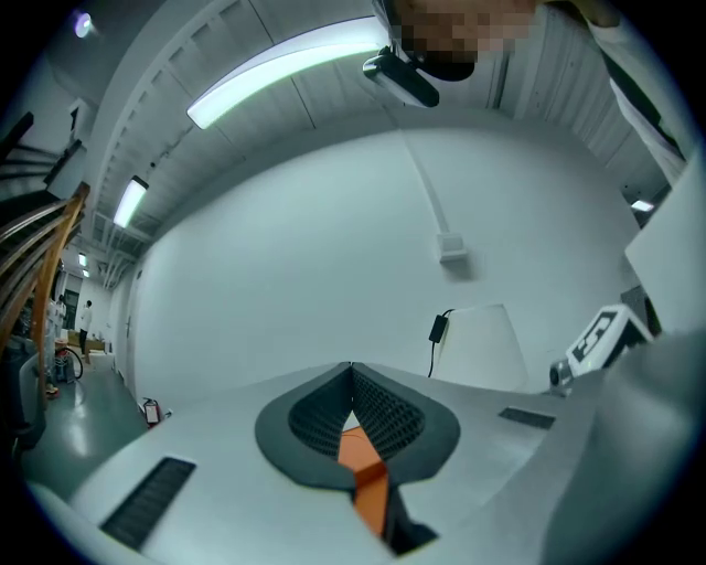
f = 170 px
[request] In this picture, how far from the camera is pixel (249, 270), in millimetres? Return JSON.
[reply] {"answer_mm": 725}
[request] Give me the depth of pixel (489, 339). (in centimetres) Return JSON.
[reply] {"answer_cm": 26.3}
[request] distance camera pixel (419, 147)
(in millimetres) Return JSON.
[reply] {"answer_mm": 706}
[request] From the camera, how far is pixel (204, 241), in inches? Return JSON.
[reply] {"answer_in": 36.6}
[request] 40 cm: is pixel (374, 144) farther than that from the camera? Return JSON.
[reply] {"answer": true}
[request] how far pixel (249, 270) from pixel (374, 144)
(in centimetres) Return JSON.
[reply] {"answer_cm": 95.7}
